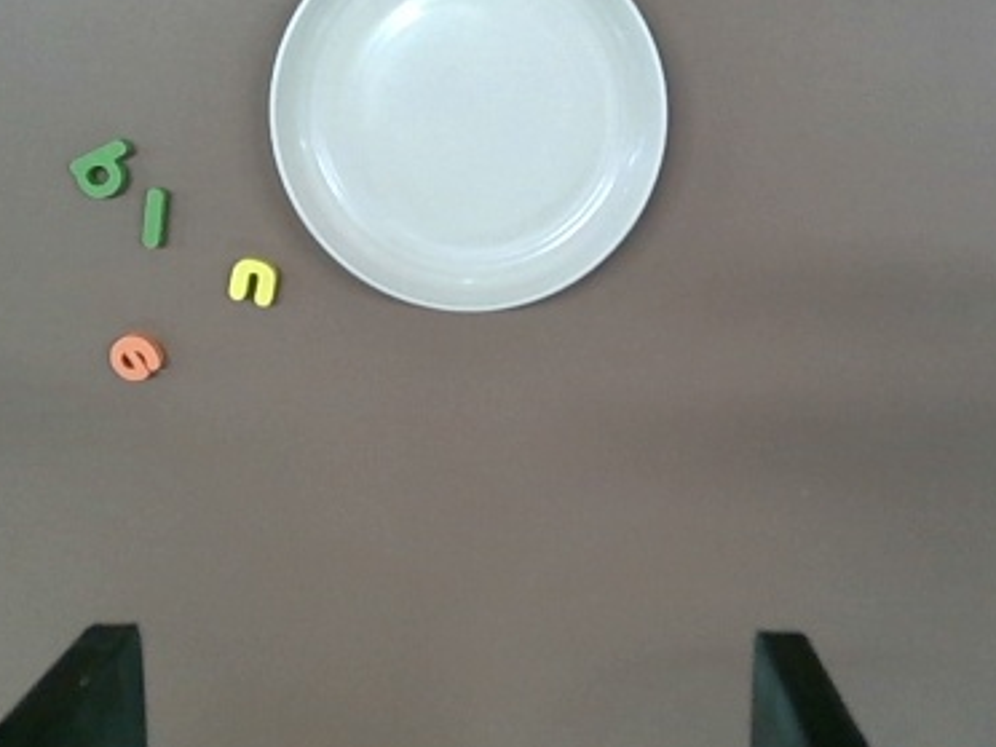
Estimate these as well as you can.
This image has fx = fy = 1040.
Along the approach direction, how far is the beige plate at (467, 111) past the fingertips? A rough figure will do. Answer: 15 in
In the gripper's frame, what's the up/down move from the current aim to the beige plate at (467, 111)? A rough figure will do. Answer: up 4 in
